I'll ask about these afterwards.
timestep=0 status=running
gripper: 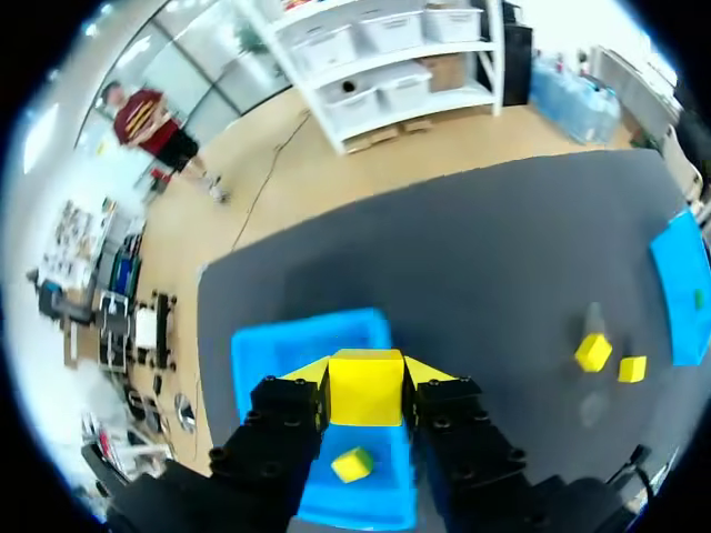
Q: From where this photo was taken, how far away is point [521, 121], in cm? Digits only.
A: 109.7
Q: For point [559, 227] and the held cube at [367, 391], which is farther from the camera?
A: point [559, 227]
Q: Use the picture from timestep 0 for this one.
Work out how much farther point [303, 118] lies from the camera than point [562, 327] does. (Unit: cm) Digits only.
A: 149.6
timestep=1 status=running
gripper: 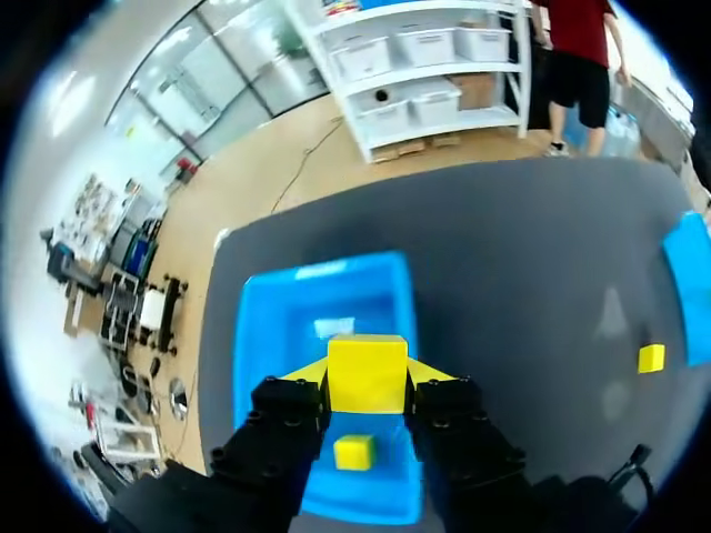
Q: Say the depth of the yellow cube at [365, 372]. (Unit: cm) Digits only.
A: 9.8
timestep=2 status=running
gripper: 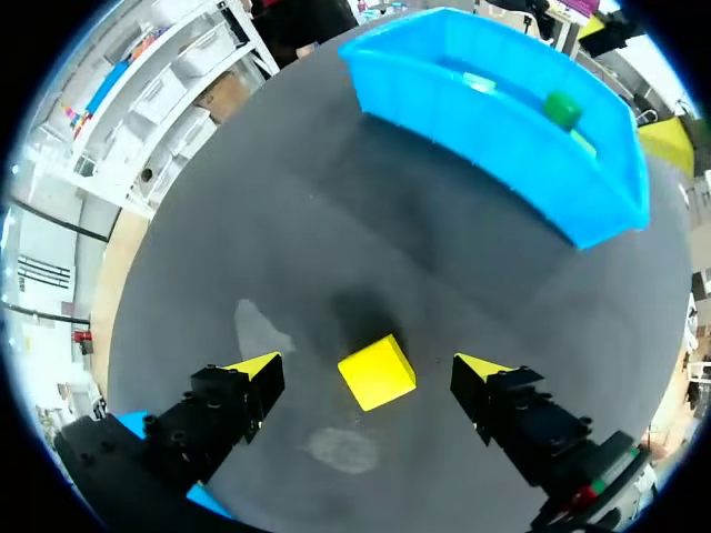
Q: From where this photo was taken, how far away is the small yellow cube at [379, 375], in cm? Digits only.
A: 10.8
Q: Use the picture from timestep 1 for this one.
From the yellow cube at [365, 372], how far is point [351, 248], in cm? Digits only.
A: 20.3
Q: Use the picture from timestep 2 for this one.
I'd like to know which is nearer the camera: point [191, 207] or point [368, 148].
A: point [368, 148]
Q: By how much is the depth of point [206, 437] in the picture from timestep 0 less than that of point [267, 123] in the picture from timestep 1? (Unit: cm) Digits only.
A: 141.1
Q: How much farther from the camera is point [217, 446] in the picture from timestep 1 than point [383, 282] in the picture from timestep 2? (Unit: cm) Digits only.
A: 7.4
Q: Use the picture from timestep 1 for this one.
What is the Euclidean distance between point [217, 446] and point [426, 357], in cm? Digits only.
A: 33.2
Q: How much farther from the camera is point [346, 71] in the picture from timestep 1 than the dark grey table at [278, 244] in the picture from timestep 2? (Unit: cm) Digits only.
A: 72.9
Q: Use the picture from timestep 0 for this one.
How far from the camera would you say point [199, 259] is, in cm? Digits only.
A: 151.9
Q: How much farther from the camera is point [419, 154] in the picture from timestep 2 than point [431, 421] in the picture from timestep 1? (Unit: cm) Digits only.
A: 9.2
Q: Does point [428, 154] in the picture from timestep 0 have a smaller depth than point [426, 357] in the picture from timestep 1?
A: nope
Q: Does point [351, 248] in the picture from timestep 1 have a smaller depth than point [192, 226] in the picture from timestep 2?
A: nope
